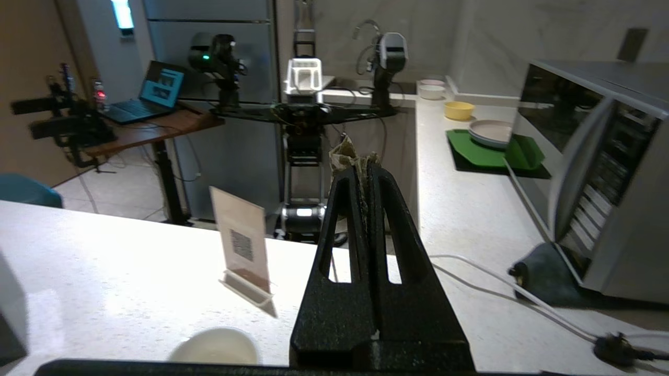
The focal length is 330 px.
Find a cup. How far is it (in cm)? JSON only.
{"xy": [214, 348], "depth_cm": 33.9}
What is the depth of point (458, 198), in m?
0.753
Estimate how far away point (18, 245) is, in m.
0.600
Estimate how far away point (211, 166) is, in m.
1.730
